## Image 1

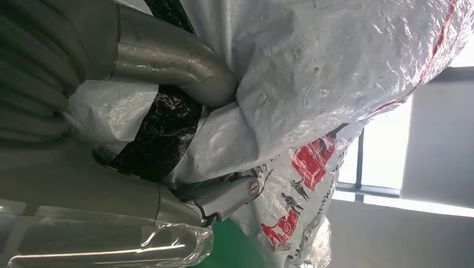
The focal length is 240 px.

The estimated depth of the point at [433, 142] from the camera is 1.9 m.
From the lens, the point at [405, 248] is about 2.0 m away.
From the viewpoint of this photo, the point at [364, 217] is 2.2 m away.
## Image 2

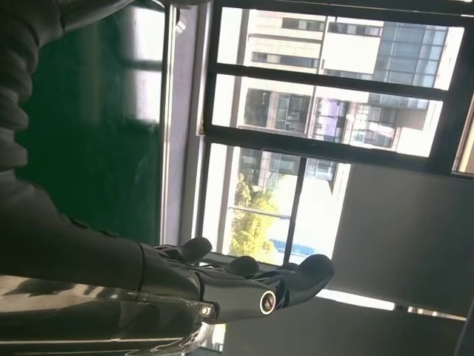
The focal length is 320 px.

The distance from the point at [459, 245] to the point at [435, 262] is 0.2 m.
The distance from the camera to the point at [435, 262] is 2.2 m.
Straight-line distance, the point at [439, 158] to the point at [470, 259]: 0.7 m.
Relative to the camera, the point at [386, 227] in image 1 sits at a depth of 2.1 m.
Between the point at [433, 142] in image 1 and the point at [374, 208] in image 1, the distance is 0.7 m.
